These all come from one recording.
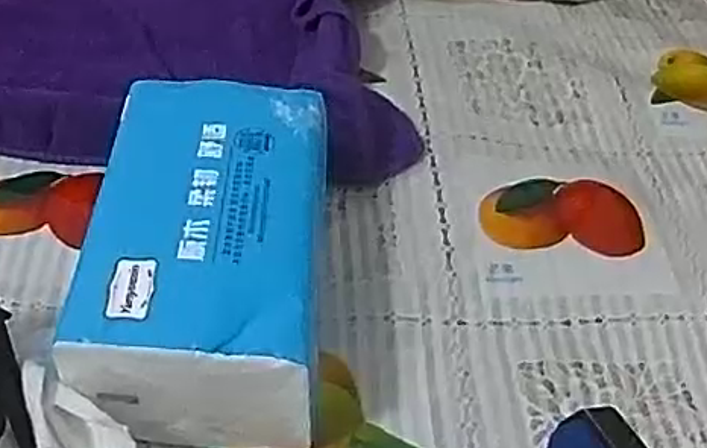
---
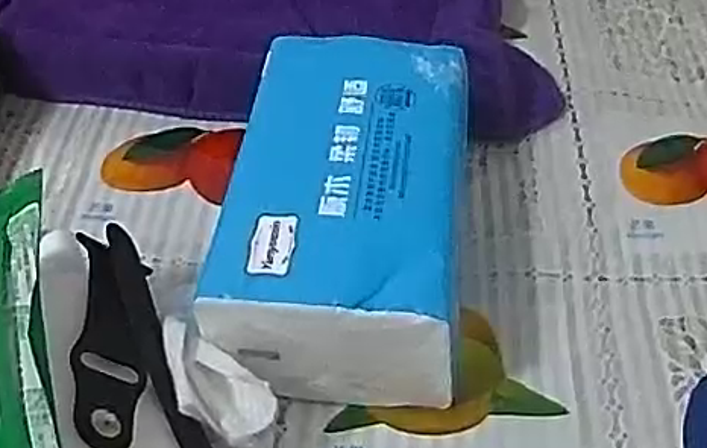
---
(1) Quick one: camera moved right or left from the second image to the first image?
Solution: right
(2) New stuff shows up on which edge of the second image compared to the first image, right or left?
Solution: left
